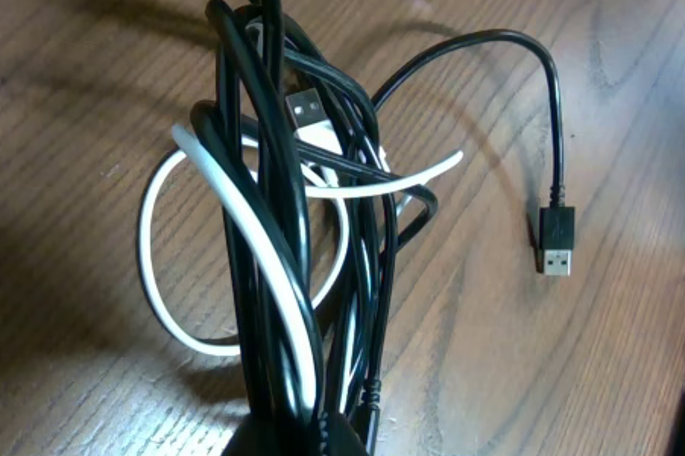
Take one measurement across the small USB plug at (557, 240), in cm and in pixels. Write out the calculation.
True size ≈ 3.3 cm
Endpoints: (557, 207), (557, 274)
Size in the image = 274 - 207 = 67 px
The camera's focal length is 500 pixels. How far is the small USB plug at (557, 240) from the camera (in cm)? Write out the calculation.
Depth = focal length · true size / size in the image = 500 · 3.3 / 67 = 24.6 cm
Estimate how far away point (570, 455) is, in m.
0.245
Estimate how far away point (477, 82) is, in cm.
23.1
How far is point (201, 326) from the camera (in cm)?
15.6
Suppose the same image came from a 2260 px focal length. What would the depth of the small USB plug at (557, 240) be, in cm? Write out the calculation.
Depth = focal length · true size / size in the image = 2260 · 3.3 / 67 = 111.3 cm
